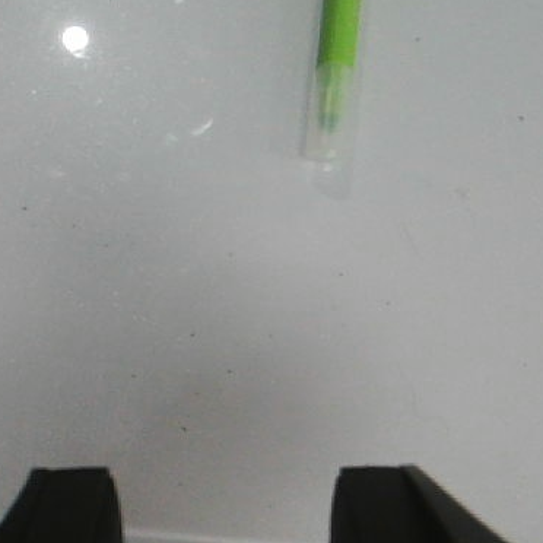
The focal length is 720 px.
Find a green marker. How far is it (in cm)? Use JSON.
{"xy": [334, 76], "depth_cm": 30.5}
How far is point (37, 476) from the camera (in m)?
0.108
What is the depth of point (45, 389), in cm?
28.9
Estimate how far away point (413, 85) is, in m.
0.304
